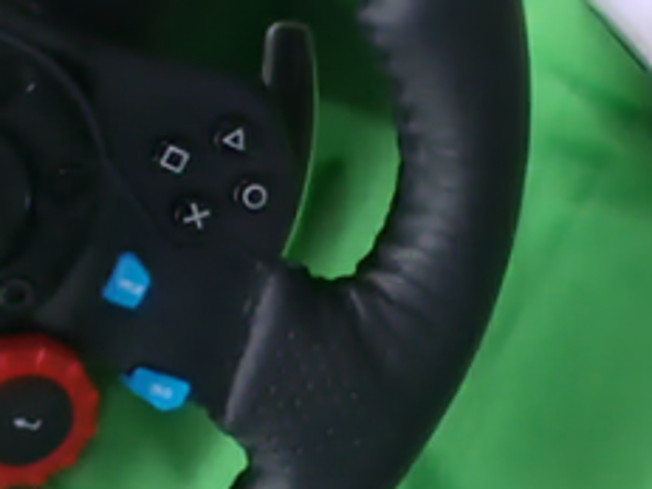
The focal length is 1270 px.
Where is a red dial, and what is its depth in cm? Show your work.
Position in the image: (21, 394)
Endpoints: (18, 337), (18, 487)
Size in the image = 487 − 337 = 150 px
True size ≈ 3.5 cm
Depth = focal length × true size ÷ size in the image = 1270 × 3.5 ÷ 150 = 29.6 cm
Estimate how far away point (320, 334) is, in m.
0.300
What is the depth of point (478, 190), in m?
0.293
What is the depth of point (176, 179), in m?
0.285
